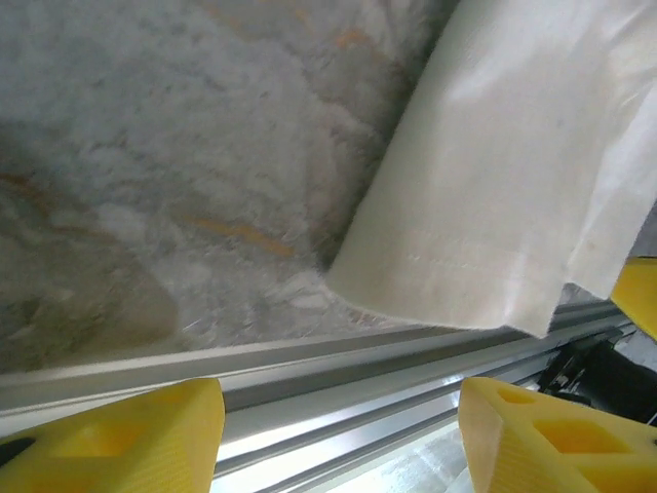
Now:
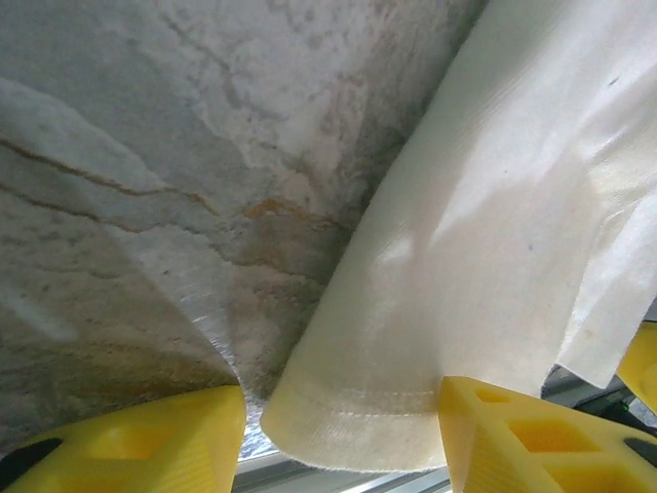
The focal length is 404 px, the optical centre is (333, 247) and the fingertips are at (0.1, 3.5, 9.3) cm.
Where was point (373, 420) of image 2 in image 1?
[436, 267]
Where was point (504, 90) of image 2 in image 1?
out of view
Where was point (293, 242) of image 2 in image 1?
[366, 85]
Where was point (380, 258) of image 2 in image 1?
[445, 94]
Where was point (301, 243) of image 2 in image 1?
[373, 88]
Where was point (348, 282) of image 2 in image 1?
[416, 126]
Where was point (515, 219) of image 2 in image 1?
[550, 88]
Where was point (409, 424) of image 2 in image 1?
[466, 277]
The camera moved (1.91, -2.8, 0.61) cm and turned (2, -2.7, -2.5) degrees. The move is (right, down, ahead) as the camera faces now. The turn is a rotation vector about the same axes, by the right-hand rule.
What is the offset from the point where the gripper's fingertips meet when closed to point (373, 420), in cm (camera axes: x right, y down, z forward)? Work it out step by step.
Same point in image 1: (436, 267)
Lens distortion: small
With the camera's turn undone = (436, 267) rotated by (-2, 2.7, 2.5) degrees = (456, 286)
Parallax in y = 286 - 420 = -134 px
Pixels from centre = 286 - 247 = 39 px
Depth = (focal length × move down - pixels from centre × move ahead) / parallax = (404 × (-2.8) - 39 × 0.61) / (-134) = (-1131.2 - 23.79) / (-134) = -1154.99 / (-134) = 8.6 cm
Right of the camera = (x - centre x) × depth / focal length = (373 - 333) × 8.6 / 404 = 0.9 cm
Down from the camera = (y - centre y) × depth / focal length = (420 - 247) × 8.6 / 404 = 3.7 cm
Offset = (right, down, depth) - fingertips = (0.9, 3.7, 8.6) - (0.1, 3.5, 9.3) = (0.8, 0.2, -0.7) cm
Between the fingers? yes
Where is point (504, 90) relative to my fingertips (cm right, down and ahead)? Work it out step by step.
Same point in image 1: out of view, so can't triangulate
Estimated depth ≈ 7.4 cm
Right of the camera = (x - centre x) × depth / focal length = (504 - 333) × 7.4 / 404 = 3.1 cm
Down from the camera = (y - centre y) × depth / focal length = (90 - 247) × 7.4 / 404 = -2.9 cm
Offset = (right, down, depth) - fingertips = (3.1, -2.9, 7.4) - (0.1, 3.5, 9.3) = (3.0, -6.4, -1.9) cm
Between the fingers? no
